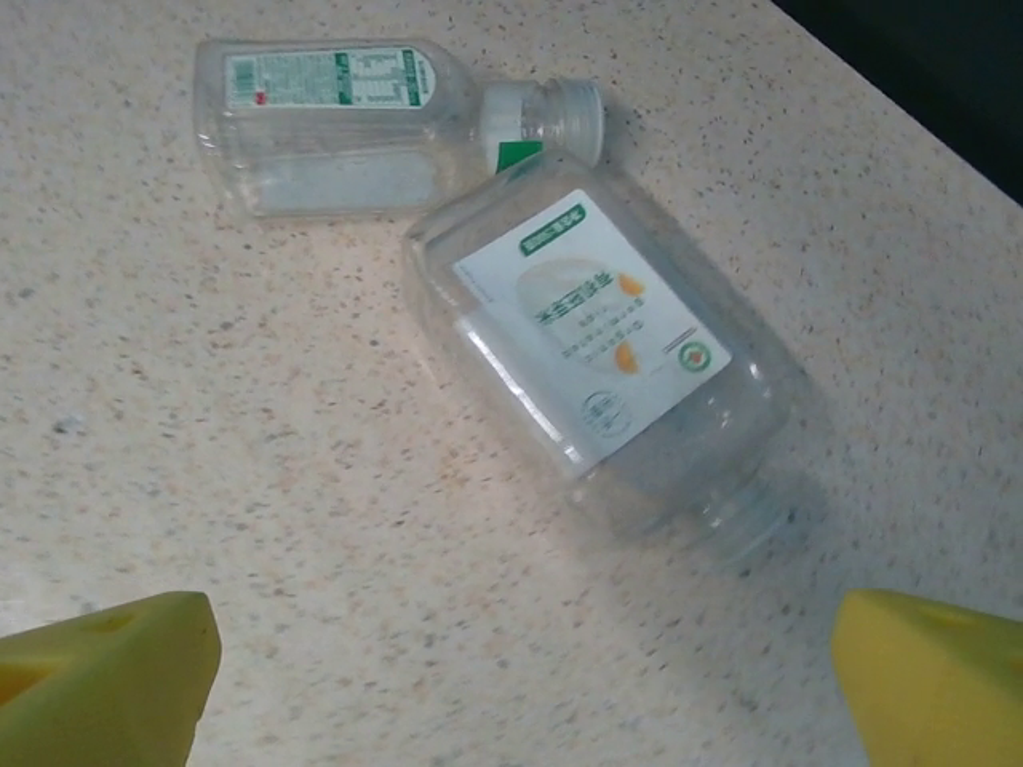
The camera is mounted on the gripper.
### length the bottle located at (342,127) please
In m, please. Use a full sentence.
The longest visible dimension of the bottle located at (342,127) is 0.160 m.

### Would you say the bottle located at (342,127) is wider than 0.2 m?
no

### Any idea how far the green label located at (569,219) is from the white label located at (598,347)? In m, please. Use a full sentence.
Measured in 3D, the distance from the green label located at (569,219) to the white label located at (598,347) is 0.051 m.

